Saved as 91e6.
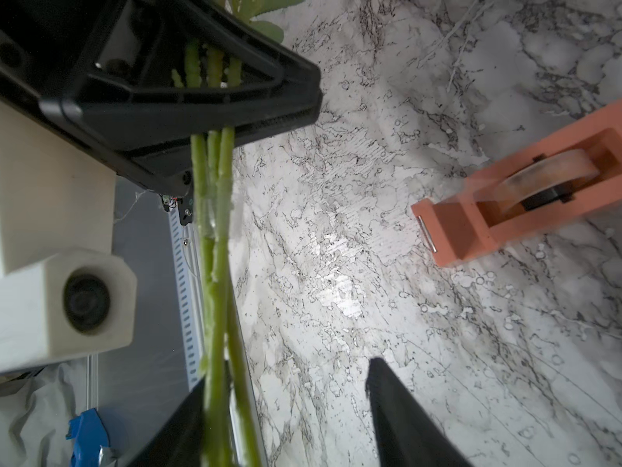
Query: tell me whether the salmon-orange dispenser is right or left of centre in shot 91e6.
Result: Right
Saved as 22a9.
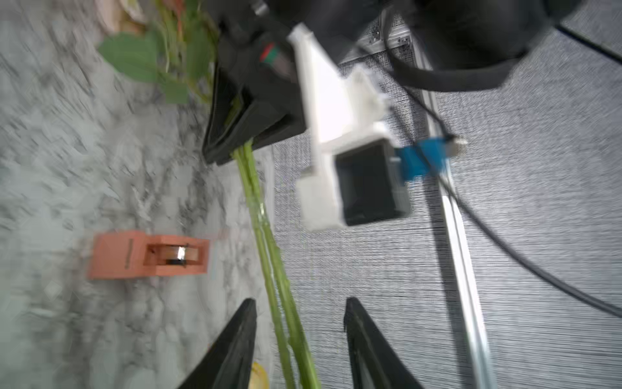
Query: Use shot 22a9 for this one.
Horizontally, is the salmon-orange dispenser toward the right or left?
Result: Left
